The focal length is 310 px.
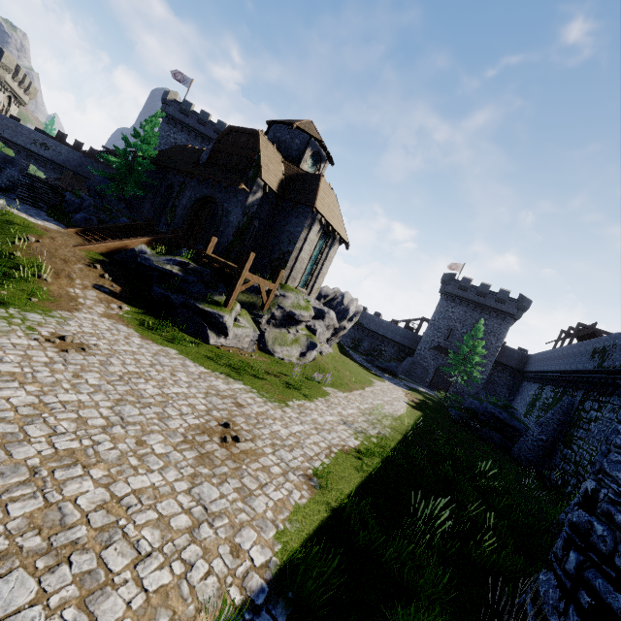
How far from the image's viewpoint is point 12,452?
467 centimetres

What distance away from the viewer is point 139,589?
379 centimetres

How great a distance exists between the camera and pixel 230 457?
7.00 metres

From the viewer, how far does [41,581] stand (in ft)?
11.3

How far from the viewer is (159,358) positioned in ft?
35.0

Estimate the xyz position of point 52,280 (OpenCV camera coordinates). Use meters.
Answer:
(-10.35, -1.19, 12.47)

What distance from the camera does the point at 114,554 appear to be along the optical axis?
4.01 metres

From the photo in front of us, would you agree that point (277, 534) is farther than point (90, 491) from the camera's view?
Yes

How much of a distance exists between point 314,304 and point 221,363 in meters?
12.2

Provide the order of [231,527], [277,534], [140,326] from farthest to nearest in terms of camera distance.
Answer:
1. [140,326]
2. [277,534]
3. [231,527]

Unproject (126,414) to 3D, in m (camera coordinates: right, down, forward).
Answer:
(-4.02, 2.28, 6.79)

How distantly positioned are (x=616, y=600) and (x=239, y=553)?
5797 millimetres

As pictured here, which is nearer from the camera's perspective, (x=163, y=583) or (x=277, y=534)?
(x=163, y=583)

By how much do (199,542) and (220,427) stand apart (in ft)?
11.3

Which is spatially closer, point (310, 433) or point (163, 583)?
point (163, 583)

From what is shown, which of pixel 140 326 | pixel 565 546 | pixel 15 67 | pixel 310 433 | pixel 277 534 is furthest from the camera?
pixel 15 67

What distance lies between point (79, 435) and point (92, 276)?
11.0m

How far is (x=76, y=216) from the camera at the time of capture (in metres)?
19.2

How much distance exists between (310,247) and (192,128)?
3488 centimetres

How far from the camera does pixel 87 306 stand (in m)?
12.5

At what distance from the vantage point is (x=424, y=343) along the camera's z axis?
4731 centimetres

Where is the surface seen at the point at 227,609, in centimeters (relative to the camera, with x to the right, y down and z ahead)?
(-103, 373, 387)

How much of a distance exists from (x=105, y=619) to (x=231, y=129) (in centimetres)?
2503
